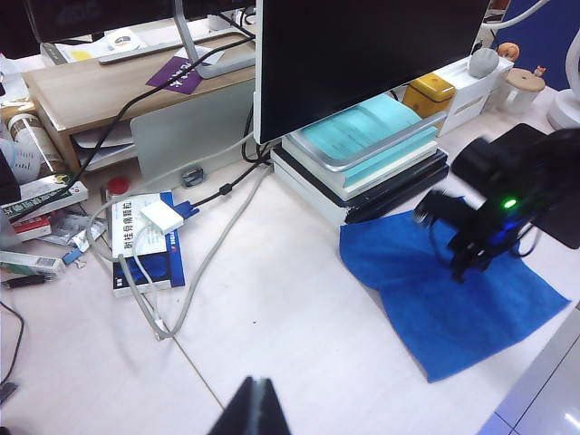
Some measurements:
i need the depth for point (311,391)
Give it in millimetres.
Approximately 529 millimetres.
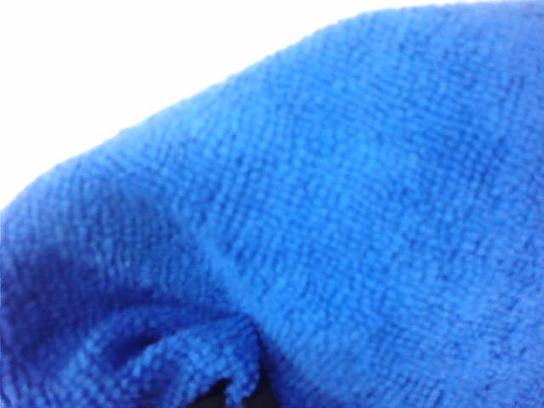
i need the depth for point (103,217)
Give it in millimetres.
Approximately 75 millimetres.
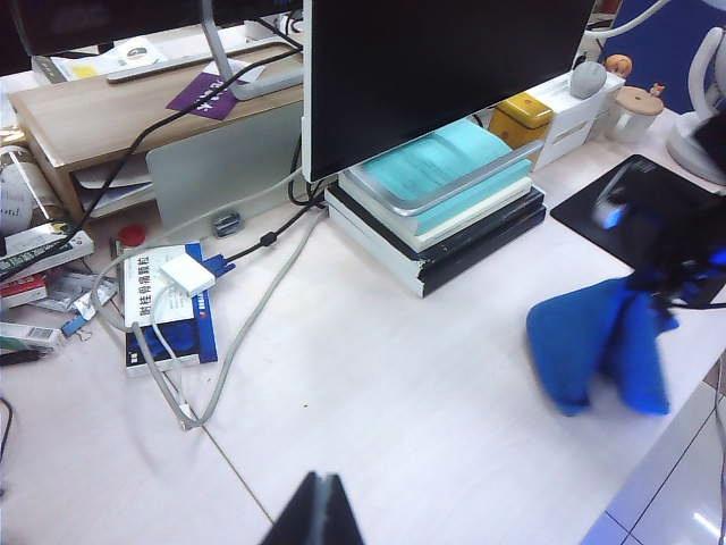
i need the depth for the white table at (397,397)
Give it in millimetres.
Approximately 607 millimetres.
